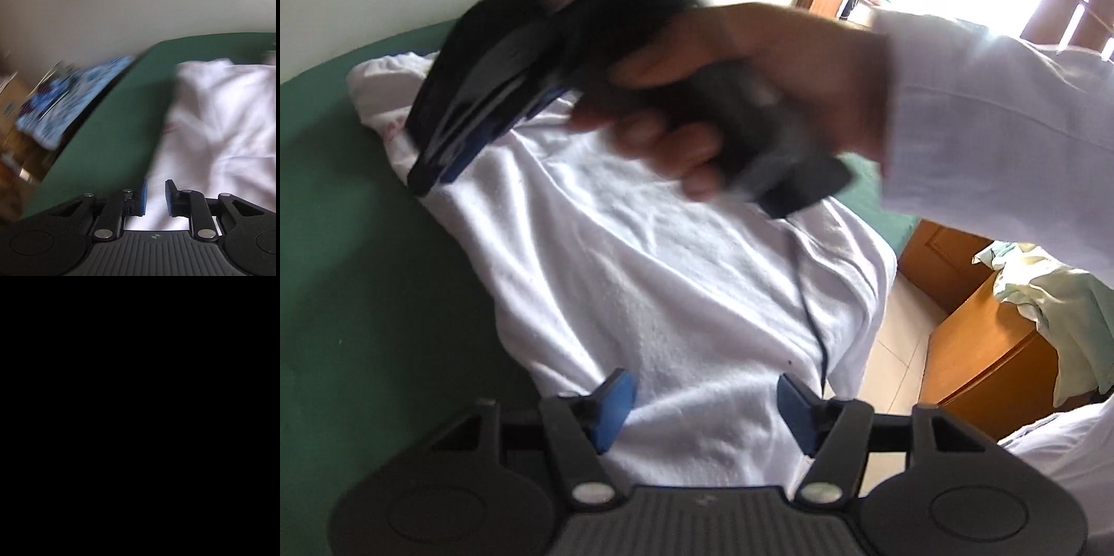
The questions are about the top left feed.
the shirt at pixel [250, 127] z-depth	183 mm
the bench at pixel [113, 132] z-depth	324 mm
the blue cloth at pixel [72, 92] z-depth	652 mm
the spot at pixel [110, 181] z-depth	248 mm
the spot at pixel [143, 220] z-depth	169 mm
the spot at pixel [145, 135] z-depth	281 mm
